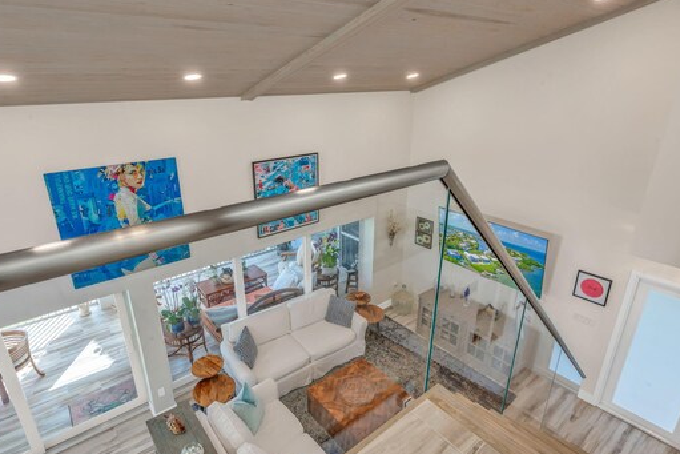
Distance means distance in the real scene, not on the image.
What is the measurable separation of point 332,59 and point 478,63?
100.0 inches

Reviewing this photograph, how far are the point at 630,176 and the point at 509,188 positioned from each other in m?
1.30

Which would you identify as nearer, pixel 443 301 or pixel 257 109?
pixel 443 301

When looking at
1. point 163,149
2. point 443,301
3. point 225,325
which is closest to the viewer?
point 443,301

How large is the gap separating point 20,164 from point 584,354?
21.1 feet

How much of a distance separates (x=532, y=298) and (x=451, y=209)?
900 millimetres

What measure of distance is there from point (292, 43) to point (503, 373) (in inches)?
118

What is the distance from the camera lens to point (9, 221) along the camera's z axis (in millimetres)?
3272

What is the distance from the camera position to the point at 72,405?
4.42 metres

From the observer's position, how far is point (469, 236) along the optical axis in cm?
174

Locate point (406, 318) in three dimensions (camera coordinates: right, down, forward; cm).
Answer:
(50, 69, 292)

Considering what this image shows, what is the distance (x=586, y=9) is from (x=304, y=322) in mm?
4805

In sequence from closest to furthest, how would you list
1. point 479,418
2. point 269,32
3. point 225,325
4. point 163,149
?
point 479,418, point 269,32, point 163,149, point 225,325

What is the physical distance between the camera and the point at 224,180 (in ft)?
14.7

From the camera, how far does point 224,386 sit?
339cm

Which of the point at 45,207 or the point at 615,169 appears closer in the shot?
the point at 45,207

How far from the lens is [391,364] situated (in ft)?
13.9

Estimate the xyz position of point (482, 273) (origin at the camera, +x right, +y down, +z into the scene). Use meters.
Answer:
(0.89, 0.29, 2.46)

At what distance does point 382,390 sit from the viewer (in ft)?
14.1

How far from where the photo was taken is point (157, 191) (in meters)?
4.00

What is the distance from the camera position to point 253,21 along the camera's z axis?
7.86 ft

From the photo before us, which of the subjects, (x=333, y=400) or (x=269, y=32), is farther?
(x=333, y=400)

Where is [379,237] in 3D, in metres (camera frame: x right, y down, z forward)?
(0.34, 0.09, 3.38)
